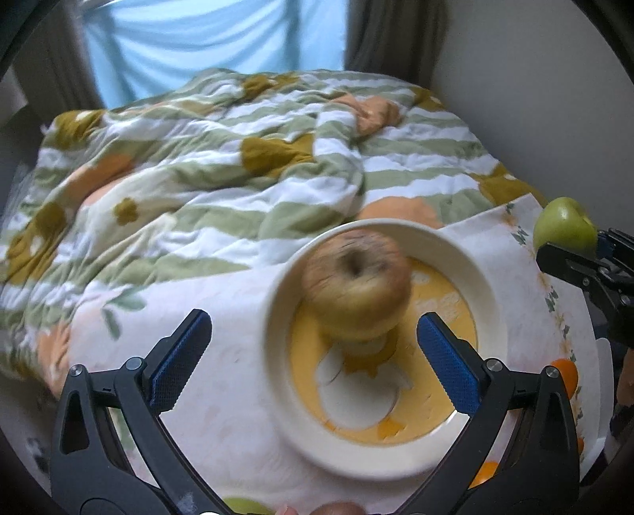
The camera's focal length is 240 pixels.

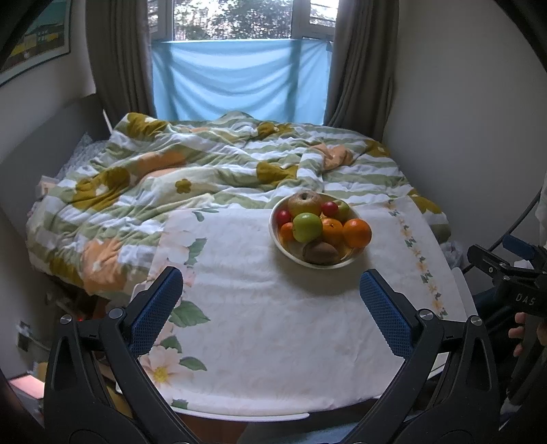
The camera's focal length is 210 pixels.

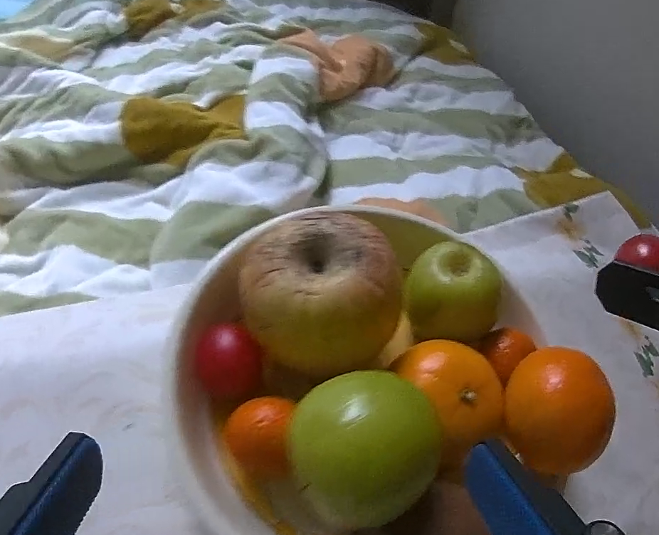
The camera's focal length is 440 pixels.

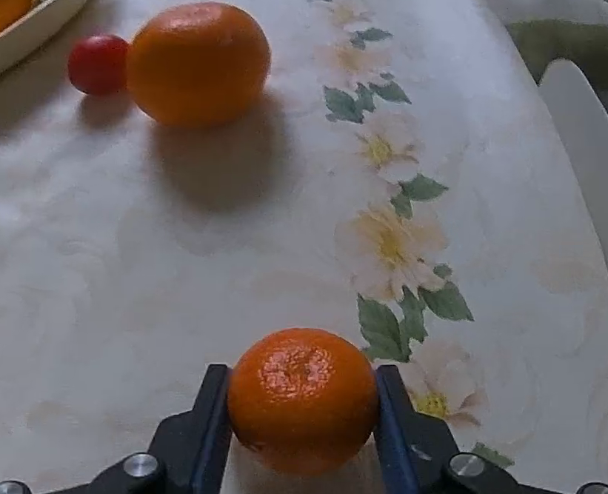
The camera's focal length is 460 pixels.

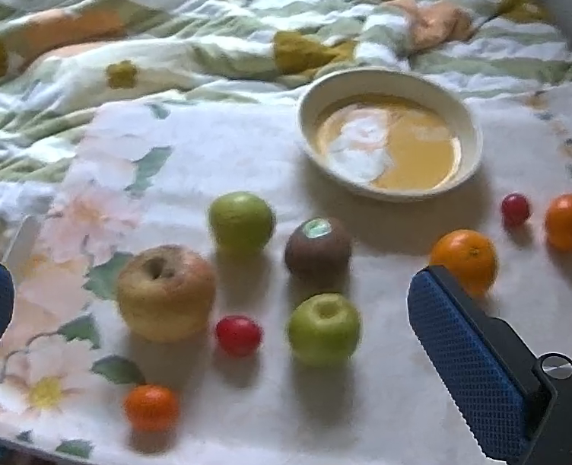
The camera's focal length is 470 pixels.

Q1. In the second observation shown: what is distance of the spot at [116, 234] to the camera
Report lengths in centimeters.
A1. around 61.6 cm

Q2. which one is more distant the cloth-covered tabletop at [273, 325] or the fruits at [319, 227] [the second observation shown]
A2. the fruits

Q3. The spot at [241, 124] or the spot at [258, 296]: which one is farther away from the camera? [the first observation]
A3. the spot at [241, 124]

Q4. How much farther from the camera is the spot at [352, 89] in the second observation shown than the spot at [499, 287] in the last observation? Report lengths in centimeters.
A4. 82.9 cm

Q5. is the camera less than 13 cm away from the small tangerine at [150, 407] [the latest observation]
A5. no

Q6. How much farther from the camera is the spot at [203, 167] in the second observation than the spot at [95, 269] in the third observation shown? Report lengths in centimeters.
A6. 41.6 cm

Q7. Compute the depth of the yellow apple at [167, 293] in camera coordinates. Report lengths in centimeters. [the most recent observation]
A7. around 30.1 cm

